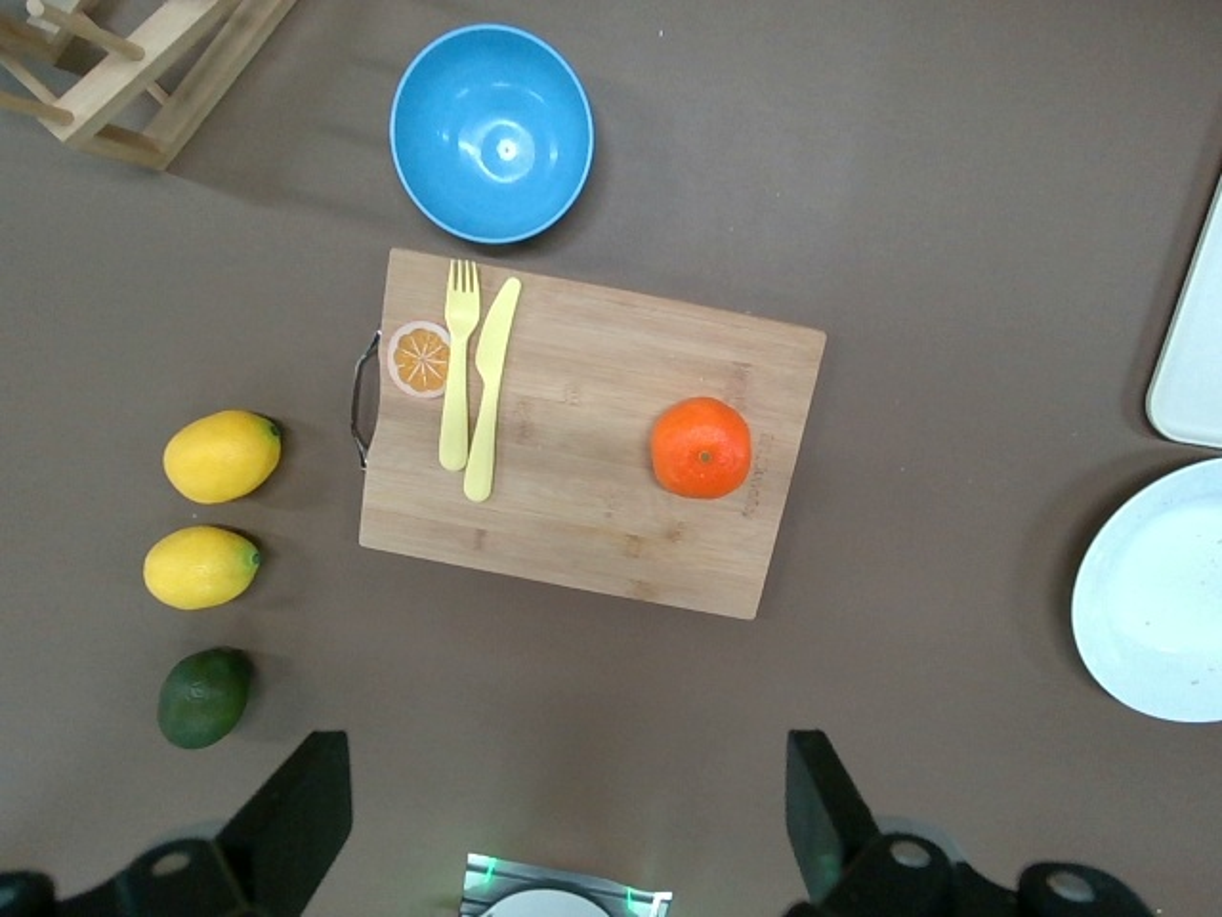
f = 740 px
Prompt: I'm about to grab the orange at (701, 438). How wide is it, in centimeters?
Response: Approximately 6.8 cm.

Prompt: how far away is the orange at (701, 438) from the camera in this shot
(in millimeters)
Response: 510 mm, roughly.

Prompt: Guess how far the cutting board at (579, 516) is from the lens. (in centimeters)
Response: Depth: 58.8 cm.

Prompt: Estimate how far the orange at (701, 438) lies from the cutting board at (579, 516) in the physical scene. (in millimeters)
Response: Best guess: 132 mm.

